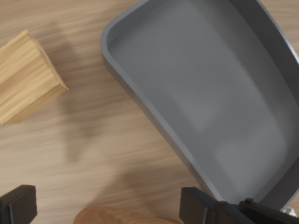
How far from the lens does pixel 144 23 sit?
0.174 m

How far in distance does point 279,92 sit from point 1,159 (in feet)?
0.875

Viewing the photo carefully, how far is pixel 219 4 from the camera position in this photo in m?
0.188

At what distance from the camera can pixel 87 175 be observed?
0.167 meters

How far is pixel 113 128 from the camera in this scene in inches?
6.73

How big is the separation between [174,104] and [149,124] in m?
0.025

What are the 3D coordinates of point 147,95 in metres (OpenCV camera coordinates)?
(-0.001, -0.013, 0.173)

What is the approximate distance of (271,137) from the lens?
19.5cm

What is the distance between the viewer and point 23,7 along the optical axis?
0.521 ft

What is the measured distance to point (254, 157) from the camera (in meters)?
0.191

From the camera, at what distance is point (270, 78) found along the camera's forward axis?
0.196 m

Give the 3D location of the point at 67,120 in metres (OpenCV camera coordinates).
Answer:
(-0.065, 0.007, 0.164)

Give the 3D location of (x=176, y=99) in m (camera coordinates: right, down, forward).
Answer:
(0.021, -0.010, 0.178)

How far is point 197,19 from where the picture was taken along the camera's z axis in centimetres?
18.3
